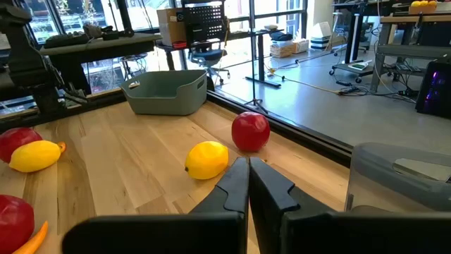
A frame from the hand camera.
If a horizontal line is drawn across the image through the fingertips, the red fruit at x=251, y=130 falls above it.
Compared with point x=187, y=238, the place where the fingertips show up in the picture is higher.
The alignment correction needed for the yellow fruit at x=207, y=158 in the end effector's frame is 4.2 cm to the left and 9.7 cm down.
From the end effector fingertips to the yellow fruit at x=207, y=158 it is 21.4 cm.
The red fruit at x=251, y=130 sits 26.0 cm from the gripper's fingertips.
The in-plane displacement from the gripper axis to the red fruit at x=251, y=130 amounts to 2.3 cm to the right and 7.9 cm down.
